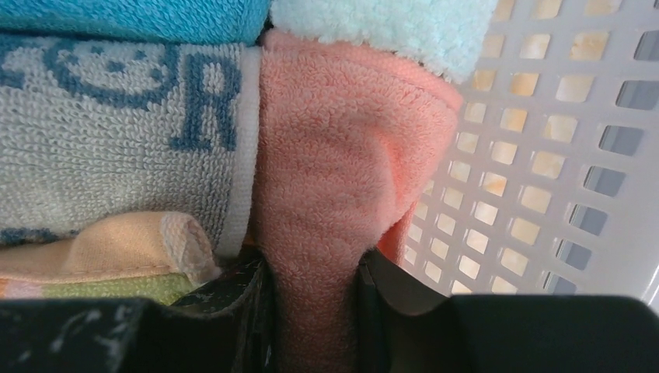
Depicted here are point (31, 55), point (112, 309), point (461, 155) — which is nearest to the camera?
point (112, 309)

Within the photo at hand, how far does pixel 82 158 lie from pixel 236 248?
4.3 centimetres

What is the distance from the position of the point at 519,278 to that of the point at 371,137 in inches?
2.47

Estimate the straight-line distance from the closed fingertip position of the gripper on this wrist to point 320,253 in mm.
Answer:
49

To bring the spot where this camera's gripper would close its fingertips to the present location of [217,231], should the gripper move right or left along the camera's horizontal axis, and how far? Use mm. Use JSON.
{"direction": "left", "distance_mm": 25}

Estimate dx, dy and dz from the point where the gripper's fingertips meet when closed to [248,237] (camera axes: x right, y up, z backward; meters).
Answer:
(-0.021, 0.005, 0.045)

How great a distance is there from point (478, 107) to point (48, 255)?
4.93 inches

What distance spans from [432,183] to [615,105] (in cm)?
6.0

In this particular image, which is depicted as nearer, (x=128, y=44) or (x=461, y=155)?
(x=128, y=44)

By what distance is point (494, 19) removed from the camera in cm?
10.1

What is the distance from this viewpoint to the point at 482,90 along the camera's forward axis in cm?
10.6

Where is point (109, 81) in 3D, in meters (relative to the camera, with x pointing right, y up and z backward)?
(-0.046, 0.022, -0.069)

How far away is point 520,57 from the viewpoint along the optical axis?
0.095m

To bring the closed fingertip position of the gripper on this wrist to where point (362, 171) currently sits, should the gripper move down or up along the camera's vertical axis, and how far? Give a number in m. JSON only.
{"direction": "up", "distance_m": 0.025}

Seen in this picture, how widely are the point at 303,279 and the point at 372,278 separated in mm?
23

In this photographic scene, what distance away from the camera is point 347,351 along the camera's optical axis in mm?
105

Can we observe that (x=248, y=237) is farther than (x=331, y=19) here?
Yes

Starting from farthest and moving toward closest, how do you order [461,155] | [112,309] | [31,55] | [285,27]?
[461,155] > [285,27] > [31,55] > [112,309]

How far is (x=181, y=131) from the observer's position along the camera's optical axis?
0.074 m

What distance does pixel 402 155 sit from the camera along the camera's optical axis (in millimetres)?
103

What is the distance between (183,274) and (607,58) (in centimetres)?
11.2

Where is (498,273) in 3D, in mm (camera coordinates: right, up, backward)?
(55, -27, -108)

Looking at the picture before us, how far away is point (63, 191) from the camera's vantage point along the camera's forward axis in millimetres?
71

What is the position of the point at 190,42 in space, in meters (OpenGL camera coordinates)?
(-0.034, 0.035, -0.080)

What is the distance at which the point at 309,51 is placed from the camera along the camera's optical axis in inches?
3.50

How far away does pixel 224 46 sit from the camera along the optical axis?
83mm

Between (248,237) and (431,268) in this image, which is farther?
(431,268)
